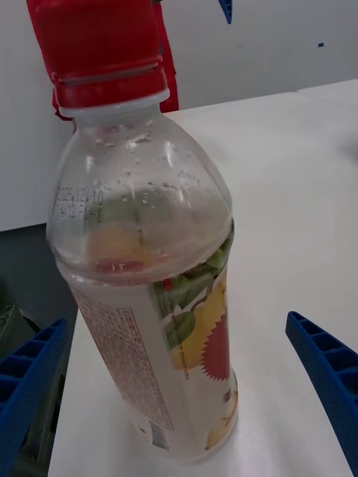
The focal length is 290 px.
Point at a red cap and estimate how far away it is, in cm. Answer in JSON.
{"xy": [85, 54], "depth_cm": 6.7}
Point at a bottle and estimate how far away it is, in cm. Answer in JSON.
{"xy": [145, 235], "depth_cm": 8.1}
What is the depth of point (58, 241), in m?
0.090
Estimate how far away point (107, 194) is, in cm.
7.9
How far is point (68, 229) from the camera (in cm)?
8.5
